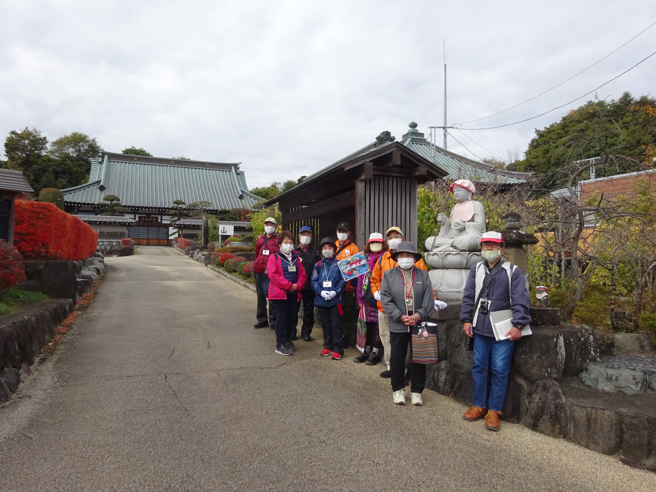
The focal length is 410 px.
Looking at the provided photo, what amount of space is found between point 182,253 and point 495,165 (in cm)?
2069

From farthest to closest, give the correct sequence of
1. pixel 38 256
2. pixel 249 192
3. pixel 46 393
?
1. pixel 249 192
2. pixel 38 256
3. pixel 46 393

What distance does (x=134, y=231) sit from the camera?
37.3m

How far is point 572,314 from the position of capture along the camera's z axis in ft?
18.3

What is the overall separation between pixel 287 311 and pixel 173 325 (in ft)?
9.11

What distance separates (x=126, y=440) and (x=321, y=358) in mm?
2914

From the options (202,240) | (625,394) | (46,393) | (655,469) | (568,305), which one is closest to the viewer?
(655,469)

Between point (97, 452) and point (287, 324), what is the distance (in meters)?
3.26

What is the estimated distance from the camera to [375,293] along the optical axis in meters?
4.92

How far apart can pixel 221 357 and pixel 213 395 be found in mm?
1418

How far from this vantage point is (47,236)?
8.29 m

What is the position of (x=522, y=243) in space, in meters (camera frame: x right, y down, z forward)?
(2.09, -0.03, 4.43)

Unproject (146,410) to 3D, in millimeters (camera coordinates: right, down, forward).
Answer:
(-1776, 1607, 4035)

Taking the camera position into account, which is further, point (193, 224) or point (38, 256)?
point (193, 224)

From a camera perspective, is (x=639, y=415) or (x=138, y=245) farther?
(x=138, y=245)

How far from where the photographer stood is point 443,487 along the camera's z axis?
2852mm

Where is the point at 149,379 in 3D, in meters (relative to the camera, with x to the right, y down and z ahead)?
(-2.12, 1.58, 4.89)

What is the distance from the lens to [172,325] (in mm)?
7715

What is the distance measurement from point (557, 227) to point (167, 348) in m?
6.44

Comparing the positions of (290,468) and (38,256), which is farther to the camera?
(38,256)

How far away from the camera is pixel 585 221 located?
7000 mm

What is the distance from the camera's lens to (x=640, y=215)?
533 cm

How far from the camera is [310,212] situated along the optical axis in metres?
8.95
